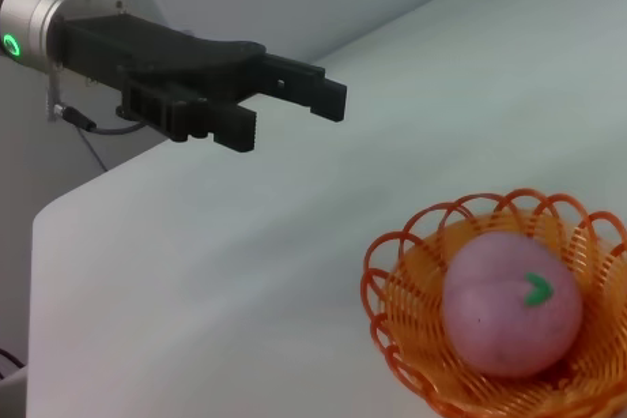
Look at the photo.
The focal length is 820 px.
### How far off is the peach at (510, 305) from the basket at (614, 326)? Give it in inches.
2.1 inches.

### What's the depth of the basket in this frame? Give it in inches.
15.2 inches.

### Compared to 1 inch, is the peach wider? Reply YES or NO.
YES.

